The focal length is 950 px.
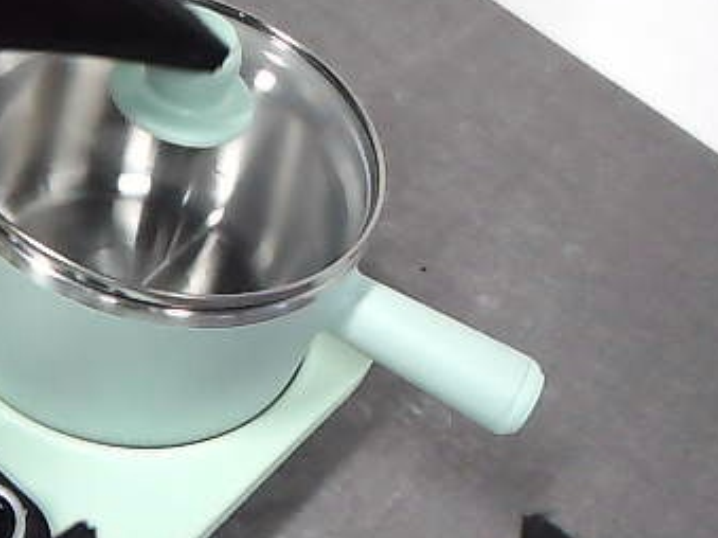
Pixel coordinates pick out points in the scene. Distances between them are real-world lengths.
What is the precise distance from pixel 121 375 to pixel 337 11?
44.0 centimetres

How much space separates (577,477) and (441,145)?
9.54 inches

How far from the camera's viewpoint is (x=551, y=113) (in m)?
0.70

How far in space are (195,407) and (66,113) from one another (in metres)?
0.13

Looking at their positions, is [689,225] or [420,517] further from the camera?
[689,225]

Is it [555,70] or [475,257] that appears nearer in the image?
[475,257]

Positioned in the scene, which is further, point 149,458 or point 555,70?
point 555,70

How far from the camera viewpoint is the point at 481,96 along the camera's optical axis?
68.2 cm

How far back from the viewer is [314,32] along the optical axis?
66.4 centimetres

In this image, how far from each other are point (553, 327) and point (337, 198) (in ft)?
0.78

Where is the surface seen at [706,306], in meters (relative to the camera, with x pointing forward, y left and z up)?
(0.615, -0.218, -0.024)

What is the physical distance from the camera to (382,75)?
2.165ft

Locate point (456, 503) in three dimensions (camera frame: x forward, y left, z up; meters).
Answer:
(0.454, -0.047, -0.112)

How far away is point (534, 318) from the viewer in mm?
556

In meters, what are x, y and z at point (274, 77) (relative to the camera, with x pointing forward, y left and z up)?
(0.379, 0.033, 0.075)

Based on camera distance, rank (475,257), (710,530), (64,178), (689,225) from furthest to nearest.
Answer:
(689,225) > (475,257) > (710,530) > (64,178)

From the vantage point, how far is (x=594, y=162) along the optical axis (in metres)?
0.68

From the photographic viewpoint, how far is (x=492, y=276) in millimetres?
567

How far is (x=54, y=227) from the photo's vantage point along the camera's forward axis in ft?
1.18

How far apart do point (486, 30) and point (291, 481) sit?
43.6 cm

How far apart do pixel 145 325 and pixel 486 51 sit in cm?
48.9

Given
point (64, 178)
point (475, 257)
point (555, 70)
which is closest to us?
point (64, 178)

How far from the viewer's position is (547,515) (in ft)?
1.53
